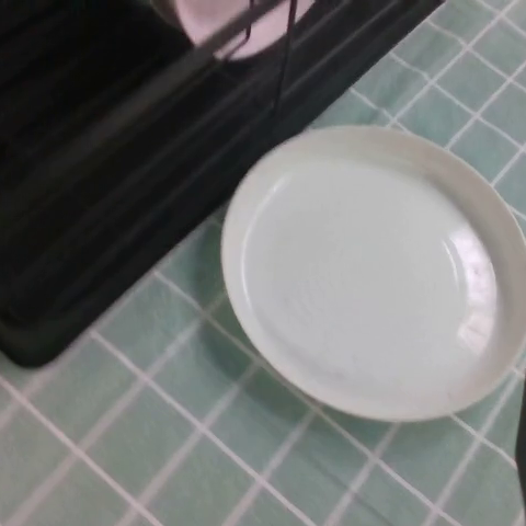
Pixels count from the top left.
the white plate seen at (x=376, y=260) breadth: 0.187 metres.
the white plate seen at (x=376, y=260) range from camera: 0.406 metres.
